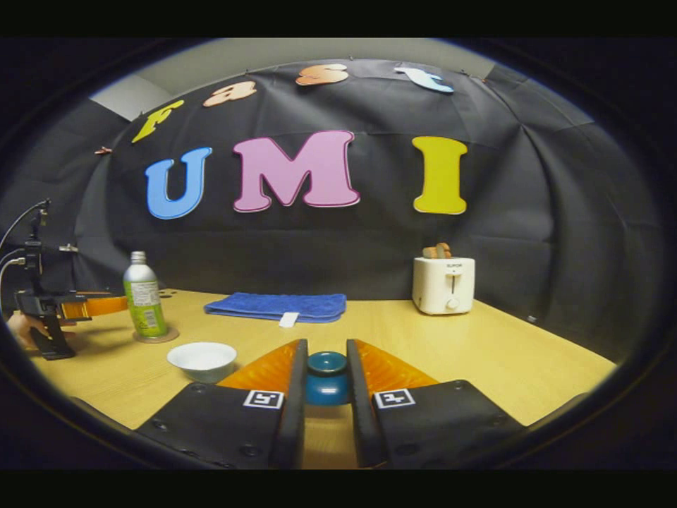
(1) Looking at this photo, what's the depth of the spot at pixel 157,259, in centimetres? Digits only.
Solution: 65.1
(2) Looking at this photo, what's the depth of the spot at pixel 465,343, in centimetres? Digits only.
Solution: 29.8
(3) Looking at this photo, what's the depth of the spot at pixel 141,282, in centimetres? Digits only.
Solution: 25.8
